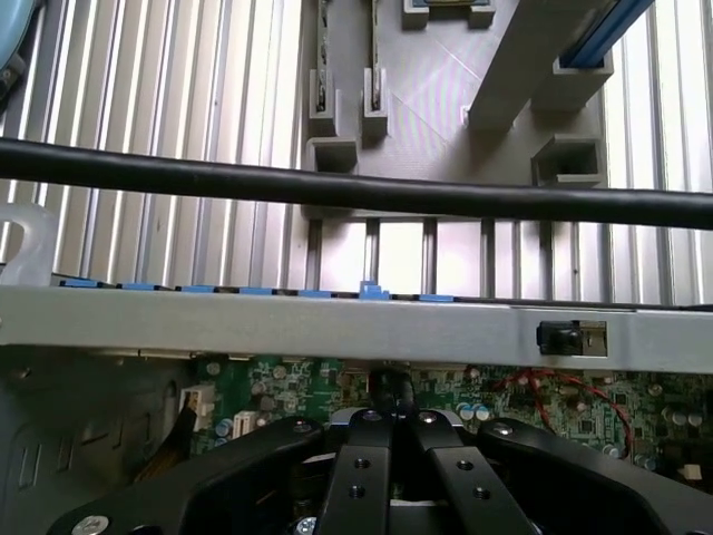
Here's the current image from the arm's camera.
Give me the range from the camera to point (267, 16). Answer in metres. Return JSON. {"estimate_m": 0.326}
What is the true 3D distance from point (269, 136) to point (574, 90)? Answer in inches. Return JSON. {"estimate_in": 8.1}
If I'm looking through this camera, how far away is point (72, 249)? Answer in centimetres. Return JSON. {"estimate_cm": 30.2}
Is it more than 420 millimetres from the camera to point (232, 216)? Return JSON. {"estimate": false}
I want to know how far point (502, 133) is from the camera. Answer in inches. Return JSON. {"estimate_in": 11.9}
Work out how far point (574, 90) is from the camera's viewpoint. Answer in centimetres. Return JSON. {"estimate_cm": 28.1}
